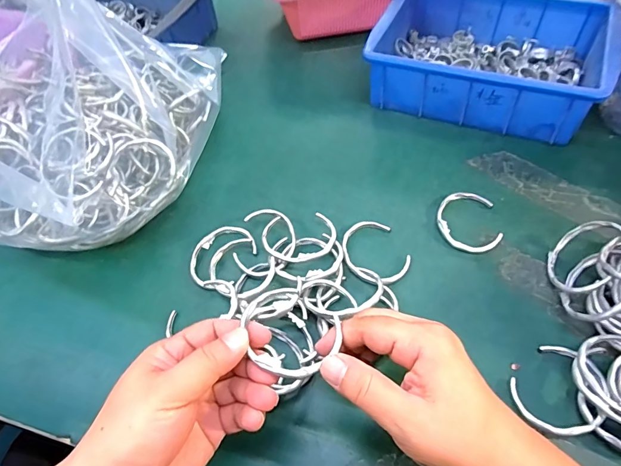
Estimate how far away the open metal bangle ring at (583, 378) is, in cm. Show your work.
Edges: (613, 334), (614, 447)
Physical span ≈ 7.9 cm
Span in pixels = √((614 - 613)² + (447 - 334)²) = 113 px
Focal length ≈ 400 px
Depth = focal length · physical span / span in pixels = 400 · 7.9 / 113 = 28.0 cm
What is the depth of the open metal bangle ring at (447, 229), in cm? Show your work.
Edges: (440, 233), (503, 233)
Physical span ≈ 6.0 cm
Span in pixels = 503 - 440 = 63 px
Depth = focal length · physical span / span in pixels = 400 · 6.0 / 63 = 38.1 cm
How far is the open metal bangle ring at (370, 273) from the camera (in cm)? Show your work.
Edges: (343, 255), (410, 255)
Physical span ≈ 6.1 cm
Span in pixels = 410 - 343 = 67 px
Depth = focal length · physical span / span in pixels = 400 · 6.1 / 67 = 36.4 cm
